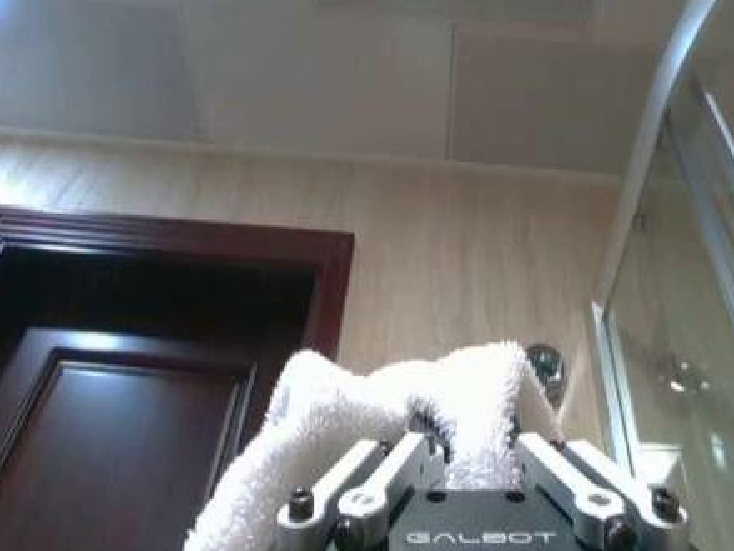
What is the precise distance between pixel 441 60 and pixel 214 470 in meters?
0.792

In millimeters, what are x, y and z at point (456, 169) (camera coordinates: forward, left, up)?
(1350, -228, 203)

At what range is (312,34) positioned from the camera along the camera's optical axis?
47.88 inches

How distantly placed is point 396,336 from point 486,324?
0.609 ft

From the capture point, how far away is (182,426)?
1133 mm

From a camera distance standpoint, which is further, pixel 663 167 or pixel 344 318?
pixel 344 318

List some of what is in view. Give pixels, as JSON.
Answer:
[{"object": "towel", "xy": [331, 426]}]

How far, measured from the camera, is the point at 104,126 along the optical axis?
1.443m

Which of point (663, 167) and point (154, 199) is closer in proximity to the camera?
point (663, 167)

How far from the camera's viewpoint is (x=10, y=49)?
1.360 meters

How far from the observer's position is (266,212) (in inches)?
51.54

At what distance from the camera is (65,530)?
104.6 cm

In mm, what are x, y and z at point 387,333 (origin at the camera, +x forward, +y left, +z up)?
(1101, -45, -86)

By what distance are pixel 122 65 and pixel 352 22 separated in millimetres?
562

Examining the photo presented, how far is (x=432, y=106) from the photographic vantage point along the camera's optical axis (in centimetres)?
126.6

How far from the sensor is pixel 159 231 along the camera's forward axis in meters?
1.245

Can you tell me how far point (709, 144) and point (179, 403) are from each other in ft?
3.373
